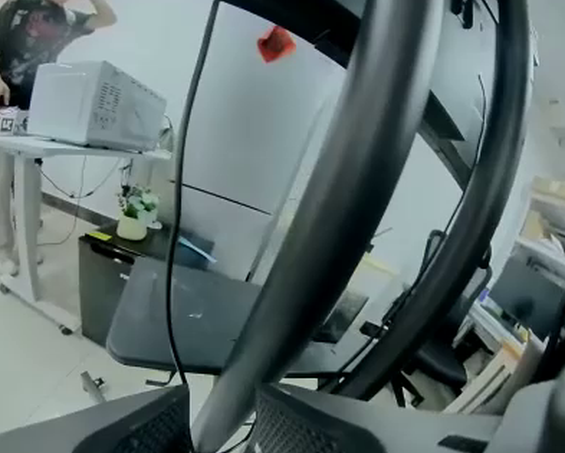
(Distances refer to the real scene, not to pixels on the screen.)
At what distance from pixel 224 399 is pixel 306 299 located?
12.7 cm

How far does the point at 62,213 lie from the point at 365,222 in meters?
2.41

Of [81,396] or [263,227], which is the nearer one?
[81,396]

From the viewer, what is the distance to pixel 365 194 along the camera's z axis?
12.3 centimetres

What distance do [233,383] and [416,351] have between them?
24.0cm

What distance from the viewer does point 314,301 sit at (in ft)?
0.44

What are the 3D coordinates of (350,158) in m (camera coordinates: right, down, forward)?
(0.036, -0.036, 0.120)

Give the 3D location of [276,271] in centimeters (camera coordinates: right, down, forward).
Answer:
(-0.3, 2.8, 13.8)

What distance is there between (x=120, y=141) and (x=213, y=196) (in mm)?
445

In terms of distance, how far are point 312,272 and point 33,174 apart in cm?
97.2

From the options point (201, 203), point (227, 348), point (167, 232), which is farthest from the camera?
point (201, 203)

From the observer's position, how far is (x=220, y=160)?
2.999 ft

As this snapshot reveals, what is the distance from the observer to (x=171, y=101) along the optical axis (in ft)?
4.62

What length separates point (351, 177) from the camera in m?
0.12

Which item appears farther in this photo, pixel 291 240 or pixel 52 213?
pixel 52 213

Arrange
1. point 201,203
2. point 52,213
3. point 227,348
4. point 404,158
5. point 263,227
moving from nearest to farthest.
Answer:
1. point 404,158
2. point 227,348
3. point 201,203
4. point 263,227
5. point 52,213

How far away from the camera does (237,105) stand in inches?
34.27

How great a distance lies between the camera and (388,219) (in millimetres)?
1429

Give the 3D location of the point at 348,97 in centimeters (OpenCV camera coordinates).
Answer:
(3.9, -7.2, 12.0)

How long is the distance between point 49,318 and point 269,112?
1.34 m

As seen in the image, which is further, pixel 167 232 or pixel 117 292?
pixel 167 232

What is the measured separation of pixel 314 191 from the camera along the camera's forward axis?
0.13 m

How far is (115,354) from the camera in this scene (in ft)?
0.46
